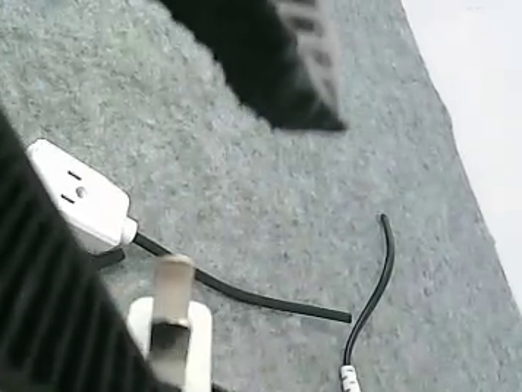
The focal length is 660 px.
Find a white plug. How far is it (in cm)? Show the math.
Pixel: (90, 200)
Edges: (57, 146), (120, 244)
Apparent size = sqrt((120 - 57)^2 + (244 - 146)^2) = 117 px
Actual size ≈ 4.7 cm
Distance = focal length * actual size / apparent size = 660 * 4.7 / 117 = 26.5 cm
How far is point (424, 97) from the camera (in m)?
0.513
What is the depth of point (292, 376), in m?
0.334
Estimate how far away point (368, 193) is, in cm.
42.8
